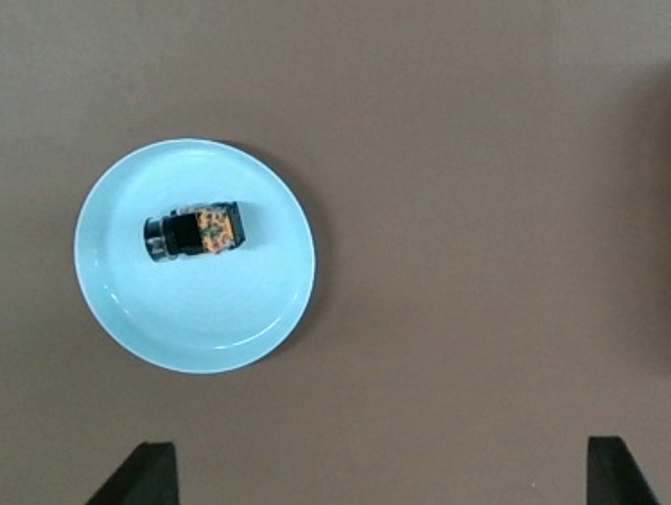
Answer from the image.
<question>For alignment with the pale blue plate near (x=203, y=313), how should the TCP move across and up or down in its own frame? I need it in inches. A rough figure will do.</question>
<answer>left by 7, down by 3</answer>
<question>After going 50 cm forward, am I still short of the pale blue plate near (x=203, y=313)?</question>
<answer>No</answer>
